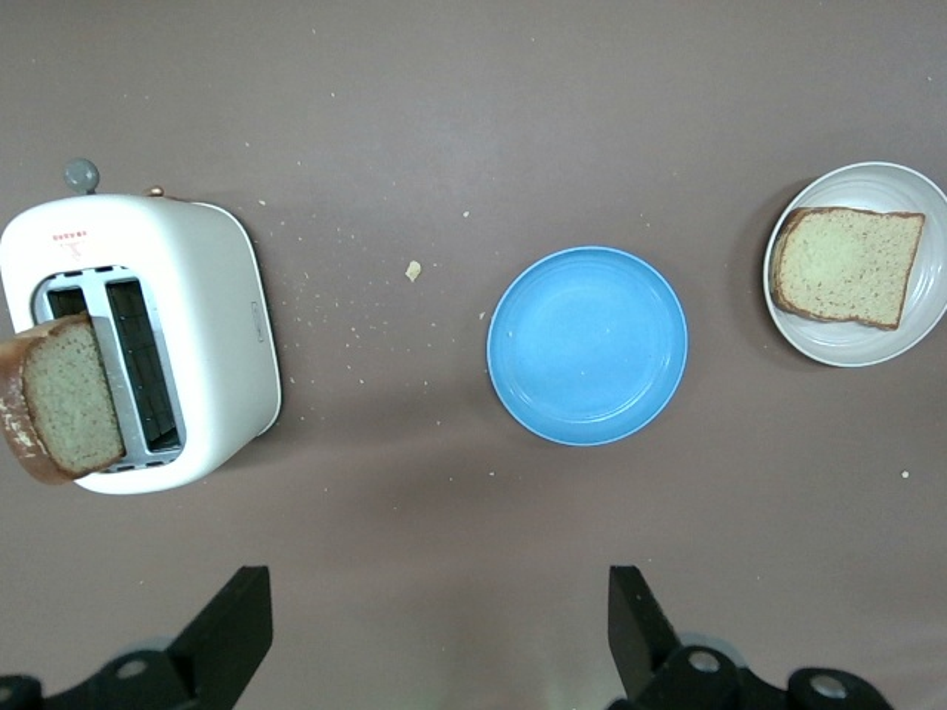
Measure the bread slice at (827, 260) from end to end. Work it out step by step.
Physical size ≈ 13.3 cm
Edges: (775, 253), (908, 272)
Size in the image = sqrt((908 - 775)^2 + (272 - 253)^2) = 134 px
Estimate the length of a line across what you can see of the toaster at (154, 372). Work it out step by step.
Physical size ≈ 21.5 cm
Edges: (110, 194), (182, 484)
Size in the image = sqrt((182 - 110)^2 + (484 - 194)^2) = 299 px
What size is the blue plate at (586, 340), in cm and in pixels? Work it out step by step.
Physical size ≈ 20.0 cm
Edges: (487, 346), (687, 346)
Size in the image = 687 - 487 = 200 px
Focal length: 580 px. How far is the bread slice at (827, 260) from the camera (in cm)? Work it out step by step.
Distance = focal length * physical size / size in the image = 580 * 13.3 / 134 = 57.6 cm
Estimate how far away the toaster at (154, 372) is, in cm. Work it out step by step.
Distance = focal length * physical size / size in the image = 580 * 21.5 / 299 = 41.7 cm
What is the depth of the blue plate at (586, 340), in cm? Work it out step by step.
Distance = focal length * physical size / size in the image = 580 * 20.0 / 200 = 58.0 cm
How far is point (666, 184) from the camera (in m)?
0.557
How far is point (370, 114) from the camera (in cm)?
53.7
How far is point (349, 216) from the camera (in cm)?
55.4
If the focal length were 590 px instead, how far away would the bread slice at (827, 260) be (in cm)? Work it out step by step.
Distance = focal length * physical size / size in the image = 590 * 13.3 / 134 = 58.6 cm
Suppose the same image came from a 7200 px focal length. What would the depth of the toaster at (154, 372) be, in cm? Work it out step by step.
Distance = focal length * physical size / size in the image = 7200 * 21.5 / 299 = 517.7 cm
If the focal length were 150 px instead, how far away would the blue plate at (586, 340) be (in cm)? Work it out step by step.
Distance = focal length * physical size / size in the image = 150 * 20.0 / 200 = 15.0 cm
